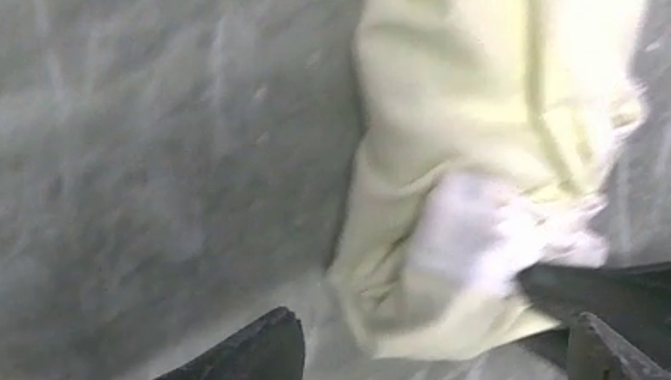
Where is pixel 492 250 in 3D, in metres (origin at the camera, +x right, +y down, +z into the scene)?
(0.037, 0.014, 0.172)

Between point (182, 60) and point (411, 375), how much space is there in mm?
104

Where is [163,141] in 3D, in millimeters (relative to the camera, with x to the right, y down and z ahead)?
(-32, -9, 151)

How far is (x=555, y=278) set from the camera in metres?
0.181

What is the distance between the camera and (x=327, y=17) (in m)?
0.159

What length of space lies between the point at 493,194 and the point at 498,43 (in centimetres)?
3.6

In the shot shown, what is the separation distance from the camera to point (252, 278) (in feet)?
0.552

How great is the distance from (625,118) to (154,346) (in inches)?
5.09

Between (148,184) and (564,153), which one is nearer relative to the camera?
(148,184)

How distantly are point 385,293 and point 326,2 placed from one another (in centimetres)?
6.8

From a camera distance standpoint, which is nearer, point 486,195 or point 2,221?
point 2,221

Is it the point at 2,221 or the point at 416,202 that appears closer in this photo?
the point at 2,221

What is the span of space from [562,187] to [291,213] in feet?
0.228

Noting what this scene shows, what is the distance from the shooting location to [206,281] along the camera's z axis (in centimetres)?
16.3

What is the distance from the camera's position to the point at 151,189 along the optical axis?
15.2 cm

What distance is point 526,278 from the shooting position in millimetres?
179

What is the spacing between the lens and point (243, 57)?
15.3cm

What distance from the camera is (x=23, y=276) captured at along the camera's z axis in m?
0.145

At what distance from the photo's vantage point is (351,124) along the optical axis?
170 millimetres

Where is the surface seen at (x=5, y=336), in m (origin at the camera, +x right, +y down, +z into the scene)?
(-0.060, 0.027, 0.146)

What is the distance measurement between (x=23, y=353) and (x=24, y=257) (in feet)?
0.063
